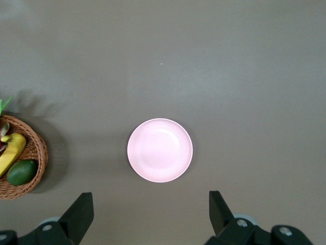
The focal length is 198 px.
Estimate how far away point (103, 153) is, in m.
0.62
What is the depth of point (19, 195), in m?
0.56
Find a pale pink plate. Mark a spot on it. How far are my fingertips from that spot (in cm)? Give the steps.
Where the fingertips would meet: at (151, 195), depth ~ 16.4 cm
Pale pink plate: at (160, 150), depth ~ 60.7 cm
Ahead = object depth - fingertip depth = 60.7 - 16.4 = 44.3 cm
Right of the fingertips ~ -0.2 cm
Down from the fingertips ~ 2.3 cm
Straight-line distance = sqrt(ahead**2 + right**2 + down**2) = sqrt(44.3**2 + (-0.2)**2 + 2.3**2) = 44.4 cm
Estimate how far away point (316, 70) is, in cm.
59.4
